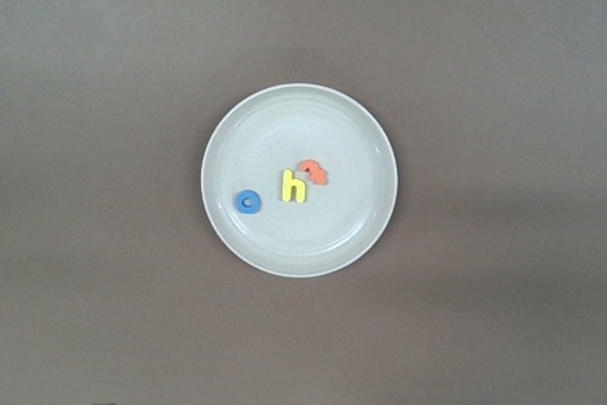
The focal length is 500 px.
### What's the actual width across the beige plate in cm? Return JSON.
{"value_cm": 19.8}

